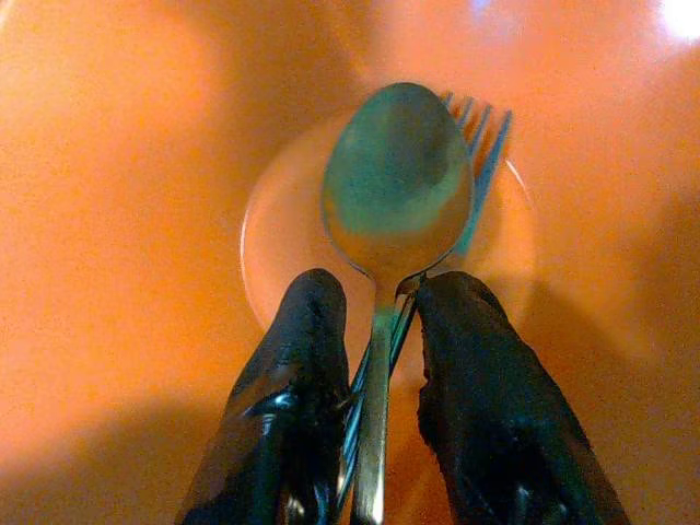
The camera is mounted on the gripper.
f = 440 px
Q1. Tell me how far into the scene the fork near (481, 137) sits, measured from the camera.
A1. The camera is 126mm from the fork near (481, 137).

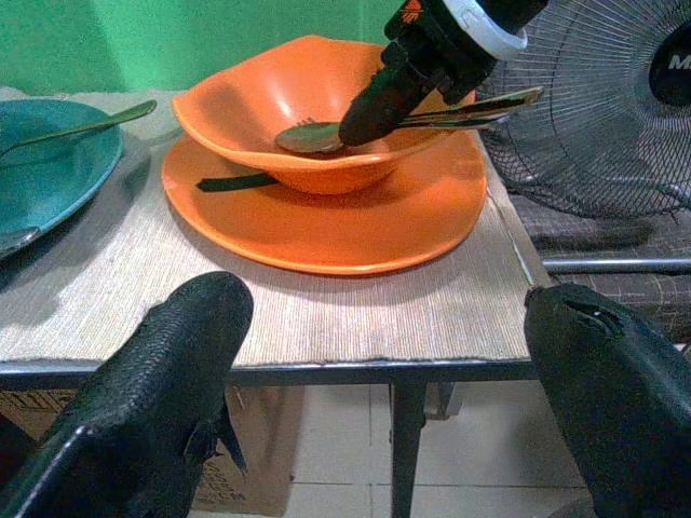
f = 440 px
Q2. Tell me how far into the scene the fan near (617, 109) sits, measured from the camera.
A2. The camera is 492mm from the fan near (617, 109).

